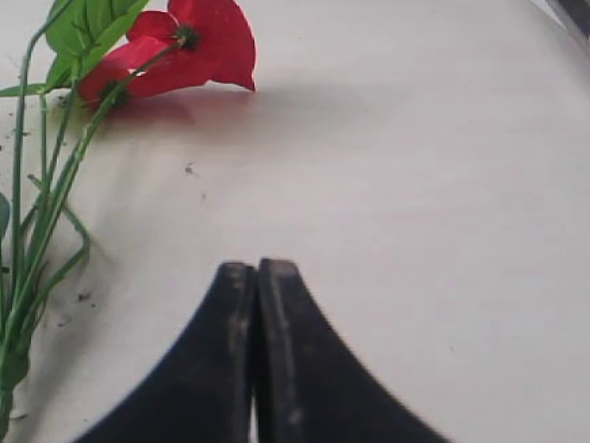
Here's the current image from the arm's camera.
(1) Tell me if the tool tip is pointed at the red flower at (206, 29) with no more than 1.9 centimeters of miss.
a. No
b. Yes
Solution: a
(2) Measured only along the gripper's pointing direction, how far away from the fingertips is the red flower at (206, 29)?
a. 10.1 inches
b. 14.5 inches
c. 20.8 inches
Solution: b
